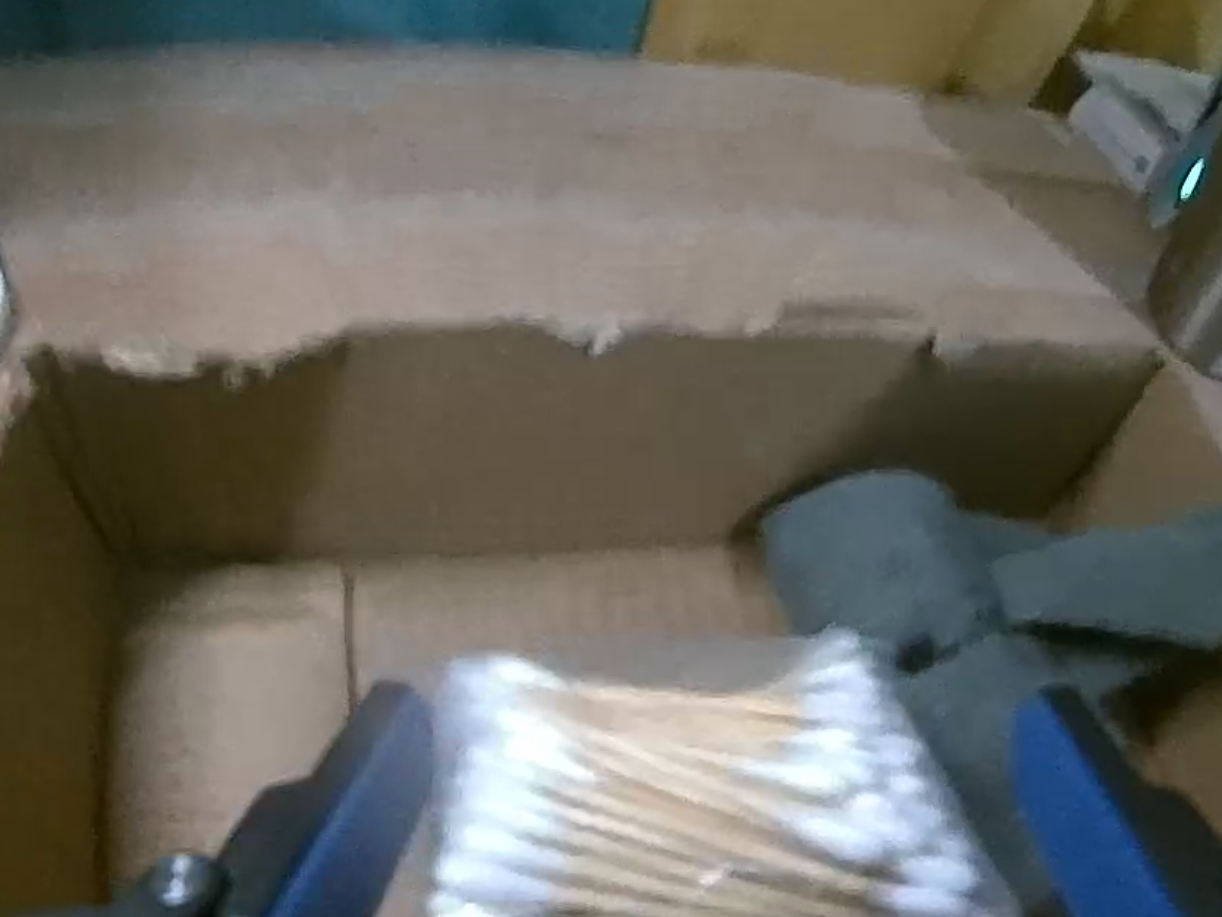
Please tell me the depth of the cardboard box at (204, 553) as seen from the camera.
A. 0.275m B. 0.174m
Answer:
B
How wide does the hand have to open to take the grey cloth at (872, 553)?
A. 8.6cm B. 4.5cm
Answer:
B
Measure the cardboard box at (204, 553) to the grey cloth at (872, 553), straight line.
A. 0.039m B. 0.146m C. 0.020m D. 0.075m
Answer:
B
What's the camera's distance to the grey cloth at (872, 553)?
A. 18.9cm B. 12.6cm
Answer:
A
